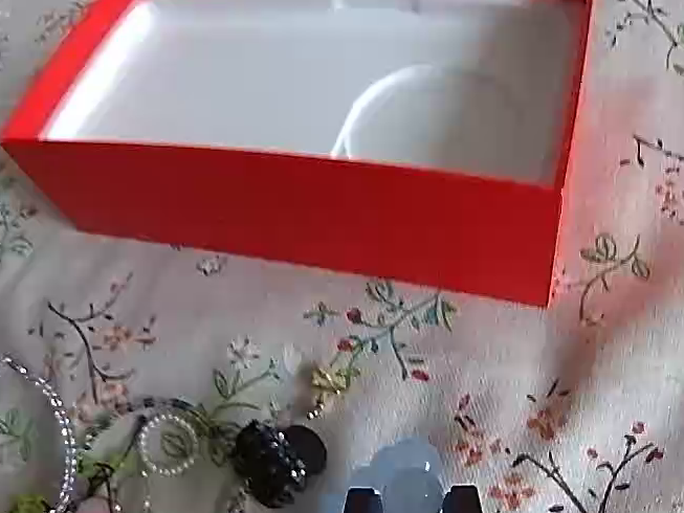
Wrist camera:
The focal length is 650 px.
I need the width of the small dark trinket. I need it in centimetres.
Around 2.3cm.

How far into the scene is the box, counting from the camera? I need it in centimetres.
Around 18.4cm.

